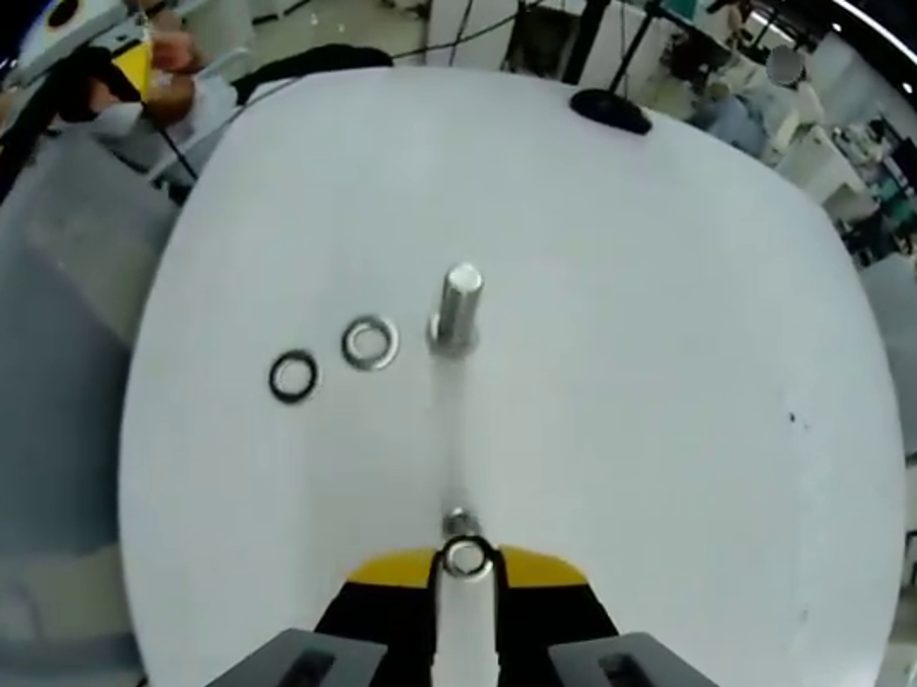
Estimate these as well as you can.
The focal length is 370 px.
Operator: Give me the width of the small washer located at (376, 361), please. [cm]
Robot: 3.5
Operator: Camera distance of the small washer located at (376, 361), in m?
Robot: 0.216
